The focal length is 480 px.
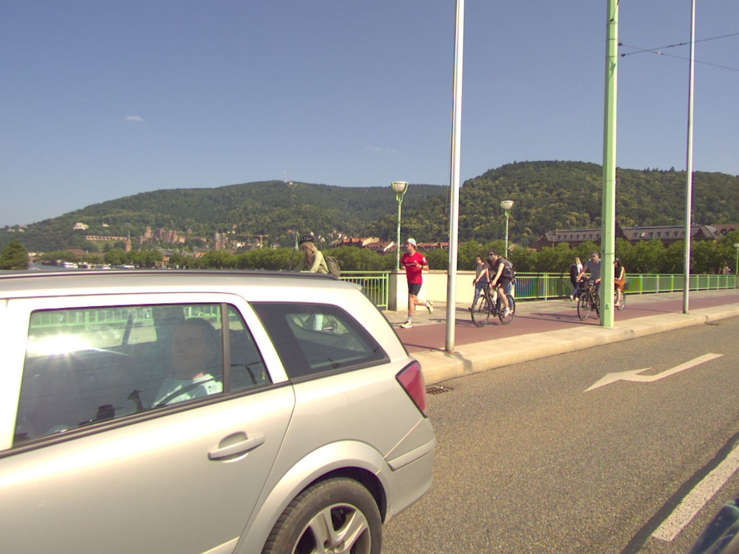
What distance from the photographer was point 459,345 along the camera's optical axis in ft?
27.0

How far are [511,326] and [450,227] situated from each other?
4.04m

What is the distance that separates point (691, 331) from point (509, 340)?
653 cm

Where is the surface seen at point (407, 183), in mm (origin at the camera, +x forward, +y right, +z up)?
(13296, 1115, 2506)

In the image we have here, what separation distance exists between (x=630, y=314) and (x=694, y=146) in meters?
5.95

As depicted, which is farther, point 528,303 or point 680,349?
point 528,303

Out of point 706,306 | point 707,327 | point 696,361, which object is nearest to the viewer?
point 696,361

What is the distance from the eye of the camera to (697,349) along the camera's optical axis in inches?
371

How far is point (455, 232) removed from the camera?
301 inches

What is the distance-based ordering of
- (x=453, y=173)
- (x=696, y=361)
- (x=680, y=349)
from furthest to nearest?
(x=680, y=349) → (x=696, y=361) → (x=453, y=173)

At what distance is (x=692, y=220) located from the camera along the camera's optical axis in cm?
1558

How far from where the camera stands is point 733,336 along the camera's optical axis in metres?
11.5

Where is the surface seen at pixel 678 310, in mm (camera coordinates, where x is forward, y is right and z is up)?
(15796, 10042, -1037)

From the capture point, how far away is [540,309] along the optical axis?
14.9 metres

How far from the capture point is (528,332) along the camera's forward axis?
9.94 metres

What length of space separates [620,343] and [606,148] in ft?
15.0

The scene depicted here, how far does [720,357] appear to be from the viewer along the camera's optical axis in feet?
28.0

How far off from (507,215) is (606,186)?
5.26 m

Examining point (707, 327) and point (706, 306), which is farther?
point (706, 306)

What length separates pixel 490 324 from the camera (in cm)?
1086

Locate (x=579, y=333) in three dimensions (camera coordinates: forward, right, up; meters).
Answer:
(9.96, 4.34, -1.11)

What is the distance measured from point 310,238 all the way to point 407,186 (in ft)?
22.1
